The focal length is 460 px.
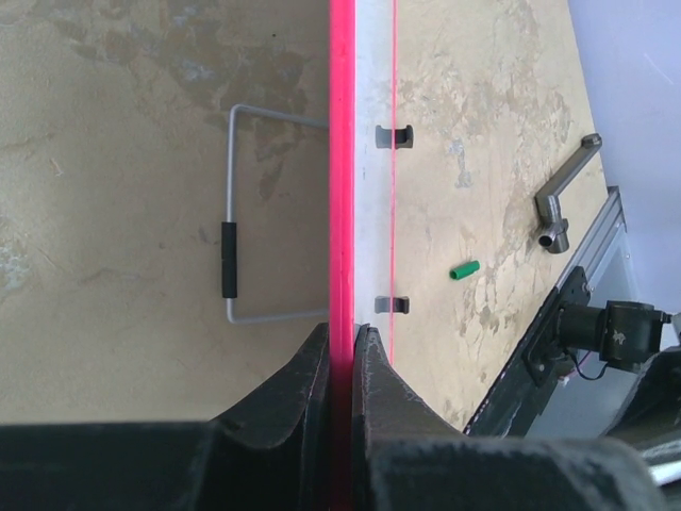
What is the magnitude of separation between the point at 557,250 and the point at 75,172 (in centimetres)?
56.7

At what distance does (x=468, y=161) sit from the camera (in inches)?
19.79

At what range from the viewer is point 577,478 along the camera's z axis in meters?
0.03

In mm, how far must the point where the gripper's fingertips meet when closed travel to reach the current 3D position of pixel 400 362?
319

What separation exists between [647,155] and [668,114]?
7.6 centimetres

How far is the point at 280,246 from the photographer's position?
0.36 m

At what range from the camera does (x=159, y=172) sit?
0.30 metres

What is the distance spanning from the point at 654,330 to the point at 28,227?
24.45 inches

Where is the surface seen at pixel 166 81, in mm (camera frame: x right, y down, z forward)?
(-110, -110, 297)

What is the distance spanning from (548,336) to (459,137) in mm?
329

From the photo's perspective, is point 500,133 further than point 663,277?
No

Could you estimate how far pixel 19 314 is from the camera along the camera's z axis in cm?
25.6

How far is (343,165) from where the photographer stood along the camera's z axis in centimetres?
10.9

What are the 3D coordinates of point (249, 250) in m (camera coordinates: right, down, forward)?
(-0.066, -0.003, 0.340)

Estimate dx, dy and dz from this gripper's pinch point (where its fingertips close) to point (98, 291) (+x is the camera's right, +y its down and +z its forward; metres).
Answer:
(-0.145, -0.004, 0.131)

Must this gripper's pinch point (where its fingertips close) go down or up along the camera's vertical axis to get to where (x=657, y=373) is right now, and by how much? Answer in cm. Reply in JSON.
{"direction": "down", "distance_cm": 2.6}

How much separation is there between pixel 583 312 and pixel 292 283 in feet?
1.50

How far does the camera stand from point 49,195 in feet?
0.86

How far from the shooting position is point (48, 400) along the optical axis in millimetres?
267

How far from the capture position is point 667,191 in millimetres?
719

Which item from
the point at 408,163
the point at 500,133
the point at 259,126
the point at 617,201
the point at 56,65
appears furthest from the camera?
the point at 617,201

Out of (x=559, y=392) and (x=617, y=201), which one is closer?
(x=559, y=392)

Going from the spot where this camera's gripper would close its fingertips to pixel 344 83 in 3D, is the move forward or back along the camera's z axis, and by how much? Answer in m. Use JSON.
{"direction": "back", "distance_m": 0.041}

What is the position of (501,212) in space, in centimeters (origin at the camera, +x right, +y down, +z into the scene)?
(19.9, -5.3, 55.1)

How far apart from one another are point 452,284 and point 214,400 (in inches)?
11.10

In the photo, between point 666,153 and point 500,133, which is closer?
point 500,133

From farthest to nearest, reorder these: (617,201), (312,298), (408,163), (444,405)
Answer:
1. (617,201)
2. (444,405)
3. (408,163)
4. (312,298)
